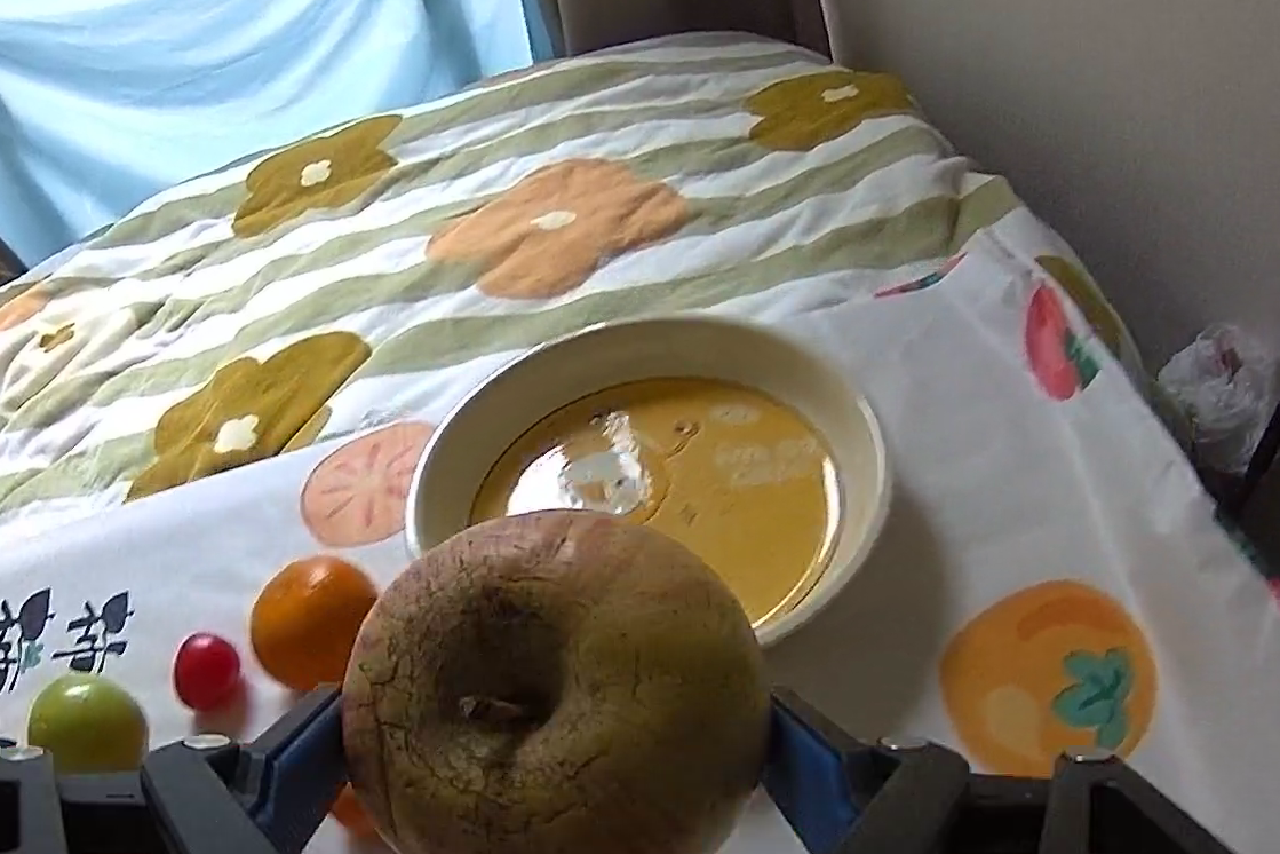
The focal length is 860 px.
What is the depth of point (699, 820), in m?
0.11
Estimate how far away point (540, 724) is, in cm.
11.2
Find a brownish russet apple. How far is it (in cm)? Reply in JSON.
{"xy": [555, 710], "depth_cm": 11.1}
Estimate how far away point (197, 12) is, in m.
1.32
